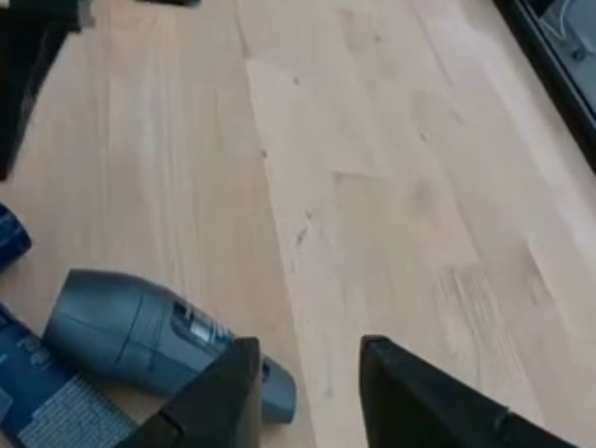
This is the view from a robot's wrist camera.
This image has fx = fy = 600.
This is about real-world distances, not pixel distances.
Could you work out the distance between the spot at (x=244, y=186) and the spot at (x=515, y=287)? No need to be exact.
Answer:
A straight line from the spot at (x=244, y=186) to the spot at (x=515, y=287) would be 18 cm long.
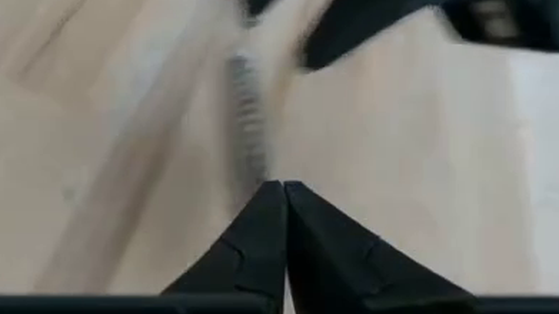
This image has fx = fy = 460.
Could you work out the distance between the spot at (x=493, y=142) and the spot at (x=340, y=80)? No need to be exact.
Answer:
A straight line from the spot at (x=493, y=142) to the spot at (x=340, y=80) would be 13 cm long.
